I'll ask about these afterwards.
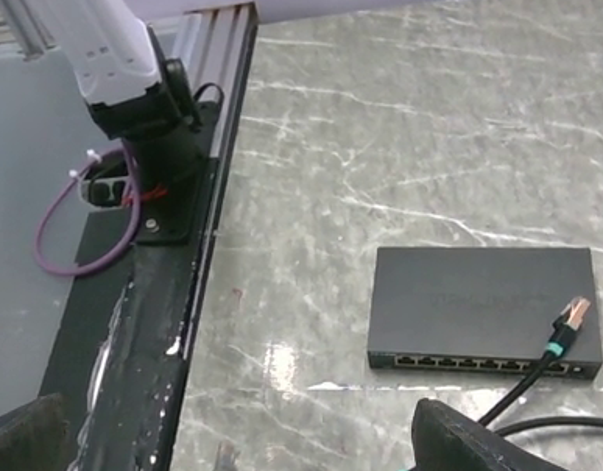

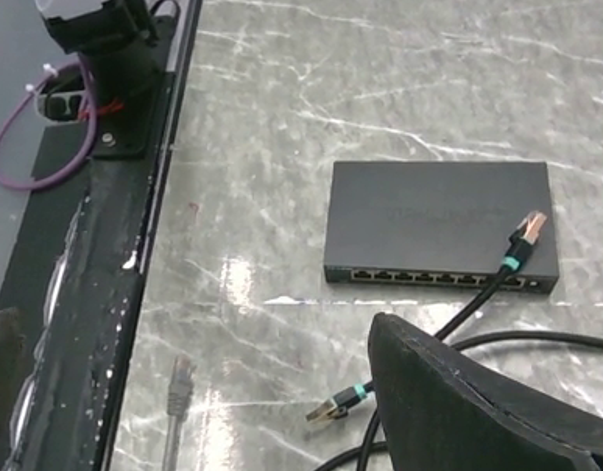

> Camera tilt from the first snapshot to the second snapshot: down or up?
down
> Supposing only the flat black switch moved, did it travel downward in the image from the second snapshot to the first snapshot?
yes
